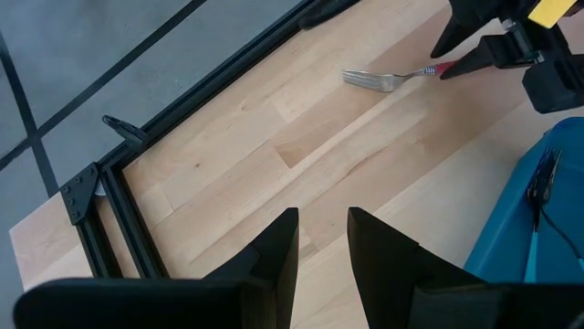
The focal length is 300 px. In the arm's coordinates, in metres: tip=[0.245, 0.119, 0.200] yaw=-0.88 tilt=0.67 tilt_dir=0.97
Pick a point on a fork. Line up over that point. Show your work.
Fork: at (380, 82)
Where the gripper would land: (348, 243)
Gap right in the image ≈ 0.047 m
Gap up in the image ≈ 0.181 m
Image right, in the arm's axes = (cos(yaw), sin(yaw)) = (cos(-0.88), sin(-0.88)) = (0.637, -0.771)
Image up, in the arm's axes = (-sin(yaw), cos(yaw)) = (0.771, 0.637)
Move = gap right * image right + gap up * image up = 0.047 * (0.637, -0.771) + 0.181 * (0.771, 0.637) = (0.169, 0.079) m
Target = tip + move = (0.245, 0.119) + (0.169, 0.079) = (0.414, 0.198) m
Distance to move = sqrt(0.169^2 + 0.079^2) = 0.187 m
Already lined up (within 0.02 m)? 0.187 >= 0.02, so no
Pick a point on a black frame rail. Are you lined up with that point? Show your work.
Black frame rail: at (104, 170)
Where the gripper would land: (348, 243)
Gap right in the image ≈ -0.309 m
Gap up in the image ≈ 0.094 m
Image right, in the arm's axes = (cos(yaw), sin(yaw)) = (cos(-0.88), sin(-0.88)) = (0.637, -0.771)
Image up, in the arm's axes = (-sin(yaw), cos(yaw)) = (0.771, 0.637)
Move = gap right * image right + gap up * image up = -0.309 * (0.637, -0.771) + 0.094 * (0.771, 0.637) = (-0.124, 0.298) m
Target = tip + move = (0.245, 0.119) + (-0.124, 0.298) = (0.121, 0.417) m
Distance to move = sqrt((-0.124)^2 + 0.298^2) = 0.323 m
Lined up (within 0.02 m)? 0.323 >= 0.02, so no
